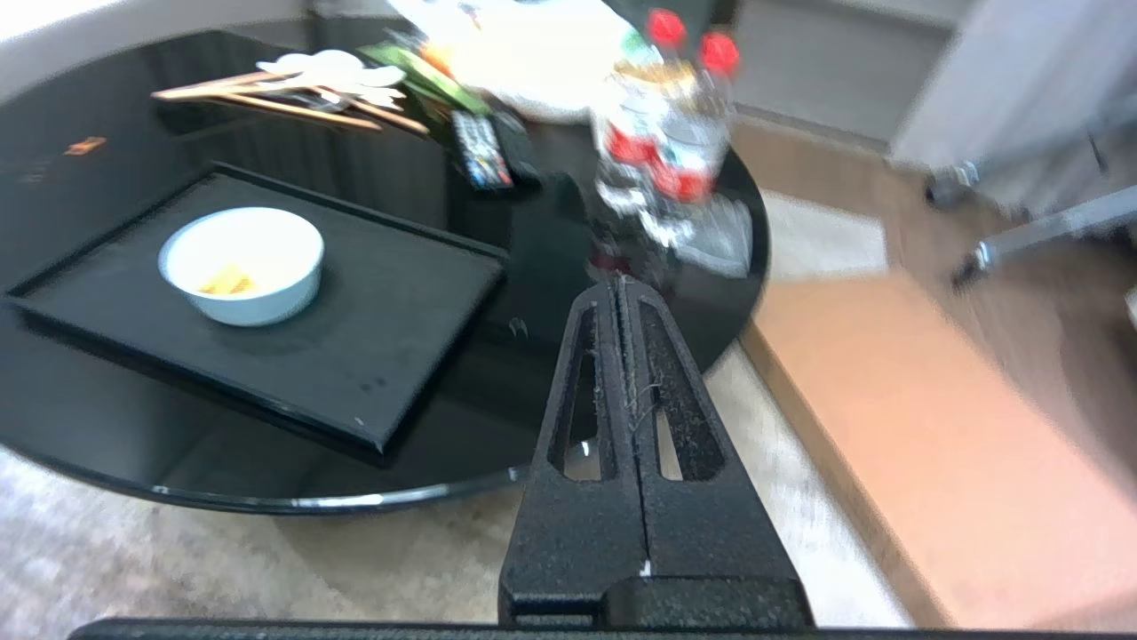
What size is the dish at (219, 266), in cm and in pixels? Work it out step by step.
Physical size ≈ 13.0 cm
Edge pixels: (159, 266), (322, 266)
Size in pixels = 322 - 159 = 163 px
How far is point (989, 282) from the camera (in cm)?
149.2
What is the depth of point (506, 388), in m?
0.49
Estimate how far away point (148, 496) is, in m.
0.39
